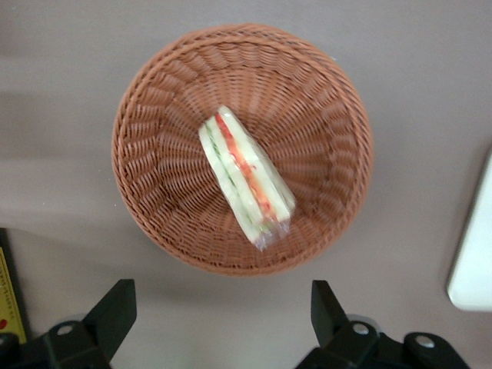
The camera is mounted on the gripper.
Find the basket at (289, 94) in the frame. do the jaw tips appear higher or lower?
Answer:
lower
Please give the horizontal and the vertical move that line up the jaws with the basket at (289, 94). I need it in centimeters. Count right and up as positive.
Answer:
[+6.1, +12.9]
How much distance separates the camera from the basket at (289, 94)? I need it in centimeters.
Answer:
34.3
